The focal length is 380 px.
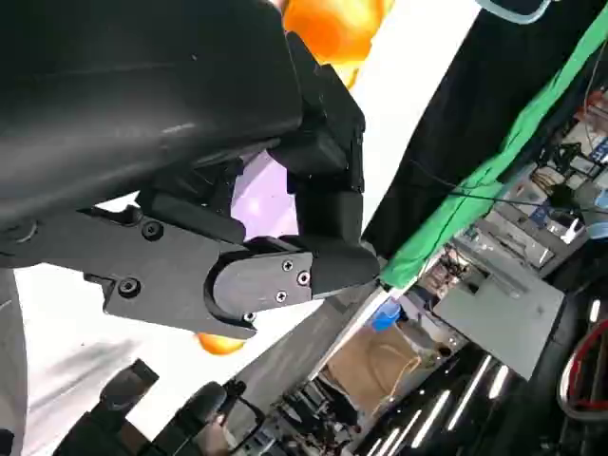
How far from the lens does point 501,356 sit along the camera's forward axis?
122.8 centimetres

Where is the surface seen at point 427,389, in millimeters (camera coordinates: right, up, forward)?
(1313, -1796, 4146)

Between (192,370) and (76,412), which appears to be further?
(192,370)

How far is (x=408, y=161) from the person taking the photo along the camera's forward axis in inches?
31.30

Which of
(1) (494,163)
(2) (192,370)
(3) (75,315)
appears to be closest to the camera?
(3) (75,315)

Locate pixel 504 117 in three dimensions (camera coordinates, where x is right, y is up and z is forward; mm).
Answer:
(365, 210, 692)

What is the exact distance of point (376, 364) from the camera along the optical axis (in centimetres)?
140.1

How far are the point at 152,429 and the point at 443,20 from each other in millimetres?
699

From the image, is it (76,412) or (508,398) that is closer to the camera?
(76,412)

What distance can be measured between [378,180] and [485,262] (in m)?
1.060

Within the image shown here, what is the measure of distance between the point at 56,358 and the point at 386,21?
0.384 meters

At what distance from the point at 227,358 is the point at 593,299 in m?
4.443

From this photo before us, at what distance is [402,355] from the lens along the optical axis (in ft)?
4.602

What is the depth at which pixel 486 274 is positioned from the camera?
1.449 metres

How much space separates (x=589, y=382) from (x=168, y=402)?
4167 mm

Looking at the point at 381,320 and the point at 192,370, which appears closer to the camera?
the point at 192,370

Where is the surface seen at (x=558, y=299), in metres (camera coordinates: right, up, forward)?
(0.932, -0.264, 1.387)

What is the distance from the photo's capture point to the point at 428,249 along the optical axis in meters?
0.929

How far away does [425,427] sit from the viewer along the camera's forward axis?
13.015 feet

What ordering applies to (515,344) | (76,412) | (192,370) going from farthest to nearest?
(515,344) > (192,370) > (76,412)

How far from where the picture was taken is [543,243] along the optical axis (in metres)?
4.483

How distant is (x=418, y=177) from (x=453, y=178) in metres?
0.073

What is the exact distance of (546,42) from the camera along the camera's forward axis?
584mm
